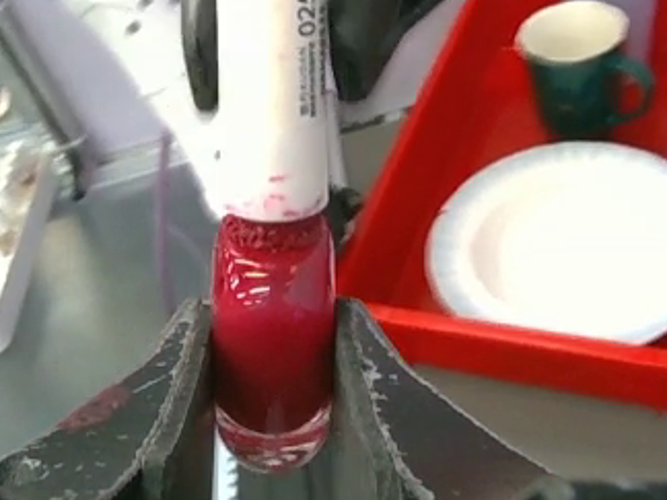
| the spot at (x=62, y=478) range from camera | 7.5 centimetres |
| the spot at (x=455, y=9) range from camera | 84.1 centimetres |
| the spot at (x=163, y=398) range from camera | 9.8 centimetres |
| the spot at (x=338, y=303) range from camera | 13.5 centimetres |
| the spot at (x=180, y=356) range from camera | 11.2 centimetres |
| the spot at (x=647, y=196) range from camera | 63.0 centimetres |
